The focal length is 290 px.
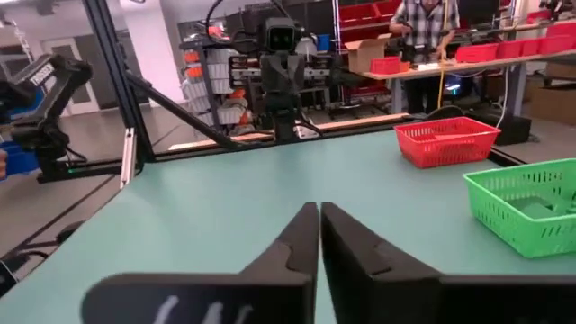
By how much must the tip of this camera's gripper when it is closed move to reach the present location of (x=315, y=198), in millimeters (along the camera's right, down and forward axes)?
(31, 36, 360)

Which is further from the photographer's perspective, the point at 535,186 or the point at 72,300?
the point at 535,186

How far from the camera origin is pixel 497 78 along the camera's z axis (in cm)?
338.3

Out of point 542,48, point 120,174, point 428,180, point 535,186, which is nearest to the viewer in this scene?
point 535,186

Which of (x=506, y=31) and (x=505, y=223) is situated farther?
(x=506, y=31)

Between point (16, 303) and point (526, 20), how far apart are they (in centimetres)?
436.3

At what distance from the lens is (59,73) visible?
682mm

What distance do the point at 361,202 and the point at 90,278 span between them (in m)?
0.370

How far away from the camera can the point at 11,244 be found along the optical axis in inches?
81.38

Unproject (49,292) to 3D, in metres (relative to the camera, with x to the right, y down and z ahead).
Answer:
(-0.281, 0.149, 0.339)

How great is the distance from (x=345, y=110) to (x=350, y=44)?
140.5cm

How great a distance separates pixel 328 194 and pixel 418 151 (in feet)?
0.585

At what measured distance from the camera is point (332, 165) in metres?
0.579

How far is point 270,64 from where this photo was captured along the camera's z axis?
0.486 m

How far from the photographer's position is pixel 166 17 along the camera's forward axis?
4.099m

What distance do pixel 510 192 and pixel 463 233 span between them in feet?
0.299

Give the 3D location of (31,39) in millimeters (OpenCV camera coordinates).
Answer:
(-3237, -1574, 3640)

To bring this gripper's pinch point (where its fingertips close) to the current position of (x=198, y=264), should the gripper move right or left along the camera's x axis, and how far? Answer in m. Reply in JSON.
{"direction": "left", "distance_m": 0.121}

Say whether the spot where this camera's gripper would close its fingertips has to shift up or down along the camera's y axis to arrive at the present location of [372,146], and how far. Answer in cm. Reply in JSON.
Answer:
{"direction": "up", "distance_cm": 5.9}

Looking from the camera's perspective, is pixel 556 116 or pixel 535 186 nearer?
pixel 535 186

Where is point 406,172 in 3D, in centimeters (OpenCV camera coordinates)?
(20.5, 1.4, 51.1)

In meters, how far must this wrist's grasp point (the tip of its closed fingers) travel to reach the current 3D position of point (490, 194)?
0.308

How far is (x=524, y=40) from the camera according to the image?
7.801 feet

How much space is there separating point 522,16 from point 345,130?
377.1cm

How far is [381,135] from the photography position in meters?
0.699

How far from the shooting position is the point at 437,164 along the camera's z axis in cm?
51.2

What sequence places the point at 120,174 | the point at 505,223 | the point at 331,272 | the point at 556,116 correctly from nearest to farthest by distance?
1. the point at 331,272
2. the point at 505,223
3. the point at 120,174
4. the point at 556,116
